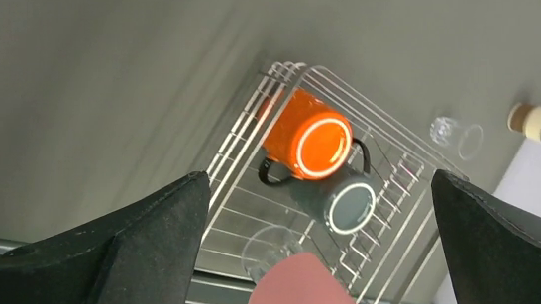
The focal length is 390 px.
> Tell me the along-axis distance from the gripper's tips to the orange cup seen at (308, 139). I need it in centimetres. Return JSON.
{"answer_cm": 17.8}
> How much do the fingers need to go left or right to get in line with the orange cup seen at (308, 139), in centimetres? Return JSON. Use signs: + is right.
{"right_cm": -1.2}
